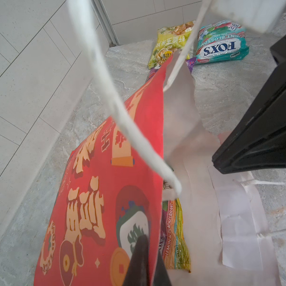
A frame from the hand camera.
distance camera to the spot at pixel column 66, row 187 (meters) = 0.18
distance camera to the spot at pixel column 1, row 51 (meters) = 0.42
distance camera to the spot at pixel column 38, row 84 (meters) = 0.50
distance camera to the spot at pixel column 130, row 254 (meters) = 0.09
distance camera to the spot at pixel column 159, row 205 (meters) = 0.08
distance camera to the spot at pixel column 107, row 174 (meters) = 0.13
